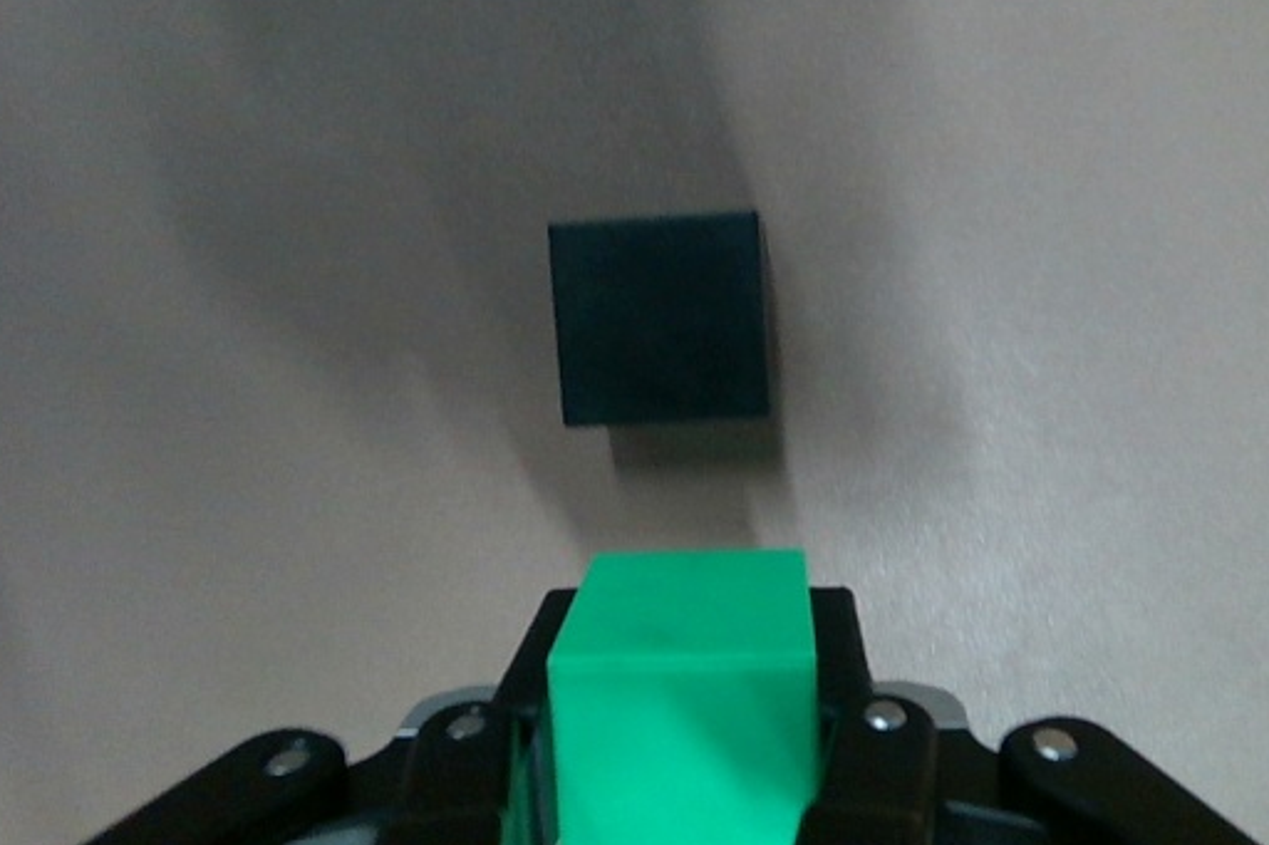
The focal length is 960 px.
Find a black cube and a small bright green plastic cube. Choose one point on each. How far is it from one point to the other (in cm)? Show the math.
Black cube: pixel (660, 298), depth: about 15.5 cm
Small bright green plastic cube: pixel (682, 667), depth: about 12.3 cm
Gap in the image plane: about 4.7 cm
Depth gap = 15.5 - 12.3 = 3.2 cm
Total distance = sqrt(gap in the image plane^2 + depth gap^2) = sqrt(4.7^2 + 3.2^2) = 5.7 cm
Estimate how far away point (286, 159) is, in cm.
18.8
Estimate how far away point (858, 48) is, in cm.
18.3
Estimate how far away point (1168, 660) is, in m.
0.190
